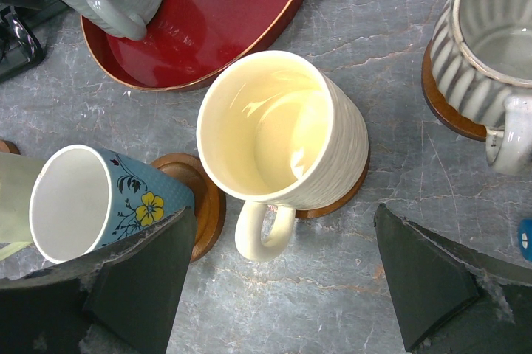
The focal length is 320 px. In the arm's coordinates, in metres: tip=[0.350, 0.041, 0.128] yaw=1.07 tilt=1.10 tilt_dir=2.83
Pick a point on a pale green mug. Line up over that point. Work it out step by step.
Pale green mug: at (7, 171)
Spot straight below the gripper: (336, 222)
Offset right in the image ≈ -0.271 m
Offset up in the image ≈ 0.044 m
Image right, in the arm's axes = (cos(yaw), sin(yaw)) = (cos(1.07), sin(1.07)) = (0.480, 0.877)
Image up, in the arm's axes = (-sin(yaw), cos(yaw)) = (-0.877, 0.480)
Move = offset right × image right + offset up × image up = -0.271 × (0.480, 0.877) + 0.044 × (-0.877, 0.480) = (-0.169, -0.217) m
Target = tip + move = (0.350, 0.041) + (-0.169, -0.217) = (0.181, -0.176) m
Length of the move = √((-0.169)² + (-0.217)²) = 0.275 m
Already lined up (within 0.02 m)? 0.275 ≥ 0.02, so no
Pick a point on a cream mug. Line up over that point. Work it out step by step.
Cream mug: at (281, 133)
Spot straight below the gripper: (336, 222)
Offset right in the image ≈ -0.039 m
Offset up in the image ≈ 0.073 m
Image right, in the arm's axes = (cos(yaw), sin(yaw)) = (cos(1.07), sin(1.07)) = (0.480, 0.877)
Image up, in the arm's axes = (-sin(yaw), cos(yaw)) = (-0.877, 0.480)
Move = offset right × image right + offset up × image up = -0.039 × (0.480, 0.877) + 0.073 × (-0.877, 0.480) = (-0.083, 0.001) m
Target = tip + move = (0.350, 0.041) + (-0.083, 0.001) = (0.267, 0.042) m
Length of the move = √((-0.083)² + 0.001²) = 0.083 m
Already lined up (within 0.02 m)? 0.083 ≥ 0.02, so no
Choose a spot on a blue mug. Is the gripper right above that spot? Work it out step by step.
Blue mug: at (74, 213)
Spot straight below the gripper: (336, 222)
Offset right in the image ≈ -0.185 m
Offset up in the image ≈ 0.006 m
Image right, in the arm's axes = (cos(yaw), sin(yaw)) = (cos(1.07), sin(1.07)) = (0.480, 0.877)
Image up, in the arm's axes = (-sin(yaw), cos(yaw)) = (-0.877, 0.480)
Move = offset right × image right + offset up × image up = -0.185 × (0.480, 0.877) + 0.006 × (-0.877, 0.480) = (-0.094, -0.159) m
Target = tip + move = (0.350, 0.041) + (-0.094, -0.159) = (0.256, -0.118) m
Length of the move = √((-0.094)² + (-0.159)²) = 0.185 m
Lined up (within 0.02 m)? 0.185 ≥ 0.02, so no
